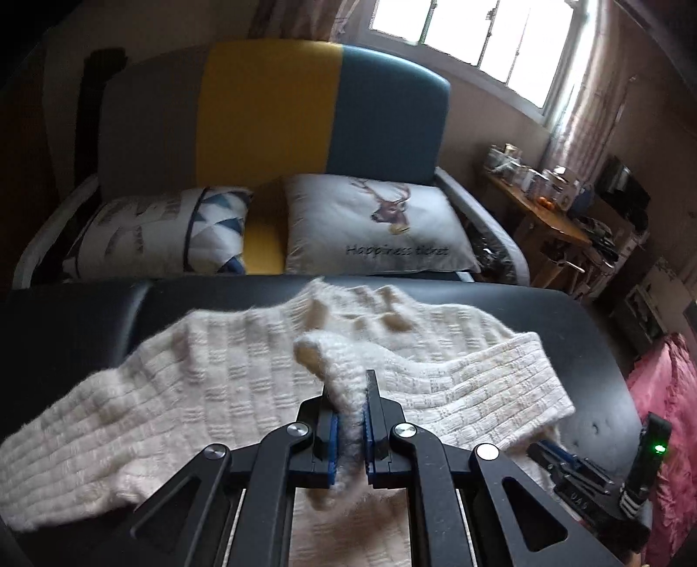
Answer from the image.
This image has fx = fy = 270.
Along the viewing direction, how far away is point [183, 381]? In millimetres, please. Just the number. 204
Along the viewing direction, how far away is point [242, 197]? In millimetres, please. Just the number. 637
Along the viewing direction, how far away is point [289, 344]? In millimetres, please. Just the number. 259
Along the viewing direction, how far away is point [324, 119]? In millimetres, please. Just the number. 608
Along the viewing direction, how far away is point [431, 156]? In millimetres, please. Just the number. 746
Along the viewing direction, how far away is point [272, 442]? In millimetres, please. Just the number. 71
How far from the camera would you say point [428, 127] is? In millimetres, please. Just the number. 681
